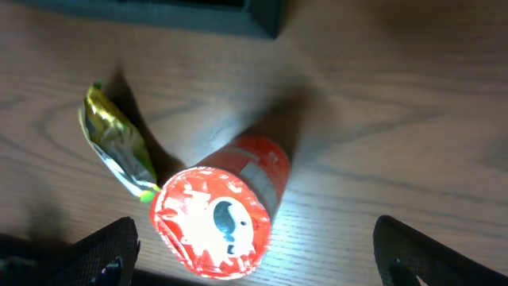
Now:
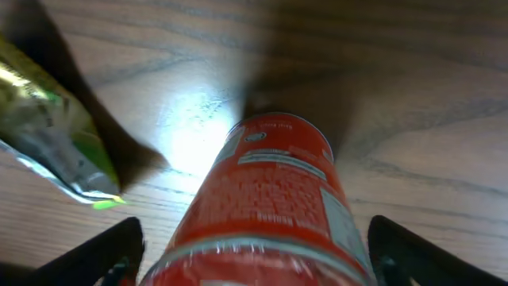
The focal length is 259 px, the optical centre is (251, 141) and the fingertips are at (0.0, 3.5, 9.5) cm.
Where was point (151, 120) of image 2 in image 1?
[178, 141]
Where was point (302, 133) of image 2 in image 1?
[260, 142]
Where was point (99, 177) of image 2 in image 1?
[146, 173]
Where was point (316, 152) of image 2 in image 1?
[263, 151]
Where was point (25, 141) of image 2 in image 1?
[110, 150]
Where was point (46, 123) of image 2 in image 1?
[120, 141]
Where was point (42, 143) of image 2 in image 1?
[118, 152]
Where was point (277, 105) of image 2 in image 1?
[253, 130]
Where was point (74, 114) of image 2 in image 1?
[135, 137]
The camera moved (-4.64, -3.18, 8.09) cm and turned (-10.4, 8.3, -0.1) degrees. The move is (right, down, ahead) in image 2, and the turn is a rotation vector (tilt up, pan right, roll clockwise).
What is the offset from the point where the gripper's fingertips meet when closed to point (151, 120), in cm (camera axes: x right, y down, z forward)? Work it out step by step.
Same point in image 1: (178, 141)
Lens distortion: small
With the camera's turn undone = (178, 141) rotated by (10.4, -8.3, 0.1) degrees = (134, 92)
Parallax in y = 92 - 120 = -28 px
Pixels from centre = 92 - 141 = -49 px
Depth = (focal length * move down - pixels from centre * move ahead) / parallax = (259 * (-3.18) - (-49) * 8.09) / (-28) = (-823.62 - (-396.41)) / (-28) = -427.21 / (-28) = 15.3 cm
Right of the camera = (x - centre x) * depth / focal length = (151 - 251) * 15.3 / 259 = -5.9 cm
Down from the camera = (y - centre y) * depth / focal length = (120 - 141) * 15.3 / 259 = -1.2 cm
Offset = (right, down, depth) - fingertips = (-5.9, -1.2, 15.3) - (0.0, 3.5, 9.5) = (-5.9, -4.7, 5.8) cm
If I closed now, would that point be between the fingertips? no
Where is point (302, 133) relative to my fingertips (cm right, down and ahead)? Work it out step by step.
Same point in image 1: (260, 142)
Lens distortion: small
With the camera's turn undone = (260, 142) rotated by (10.4, -8.3, 0.1) degrees = (222, 94)
Parallax in x = 222 - 302 = -80 px
Pixels from centre = 222 - 251 = -29 px
Depth = (focal length * move right - pixels from centre * move ahead) / parallax = (259 * (-4.64) - (-29) * 8.09) / (-80) = (-1201.76 - (-234.61)) / (-80) = -967.15 / (-80) = 12.1 cm
Right of the camera = (x - centre x) * depth / focal length = (302 - 251) * 12.1 / 259 = 2.4 cm
Down from the camera = (y - centre y) * depth / focal length = (133 - 141) * 12.1 / 259 = -0.4 cm
Offset = (right, down, depth) - fingertips = (2.4, -0.4, 12.1) - (0.0, 3.5, 9.5) = (2.4, -3.9, 2.6) cm
If I closed now, would that point be between the fingertips? no
